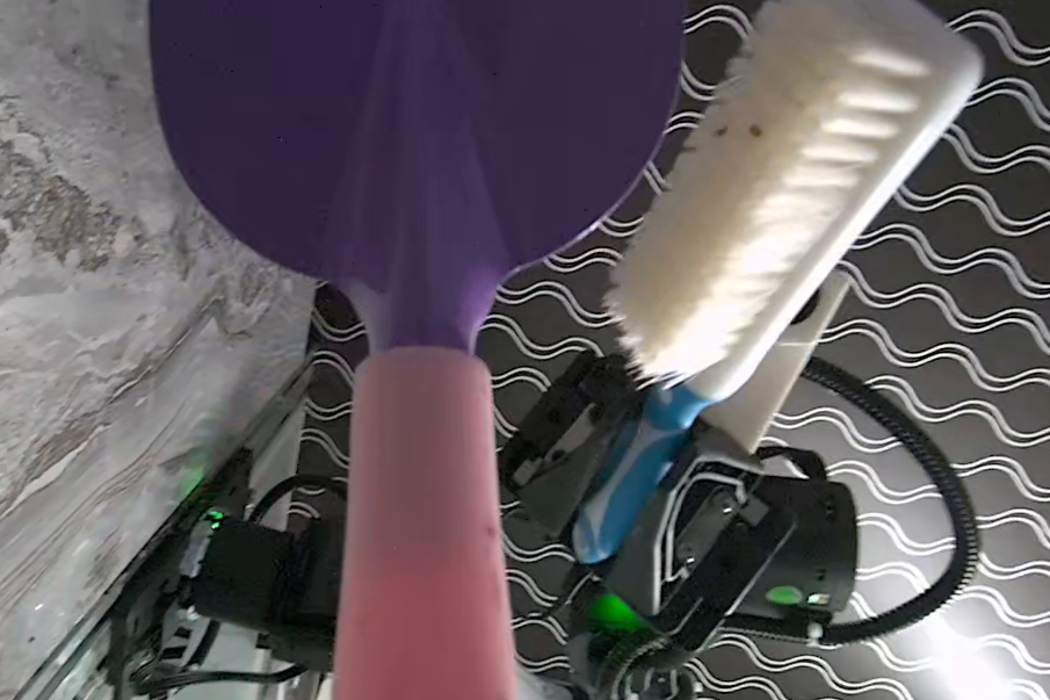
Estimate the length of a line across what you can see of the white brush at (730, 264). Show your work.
Actual span ≈ 3.8 cm
Edge pixels: (653, 204), (794, 315)
Span in pixels = √((794 − 653)² + (315 − 204)²) = 179 px
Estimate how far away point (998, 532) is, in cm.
74.0
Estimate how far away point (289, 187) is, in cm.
10.9
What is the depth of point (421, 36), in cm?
11.2
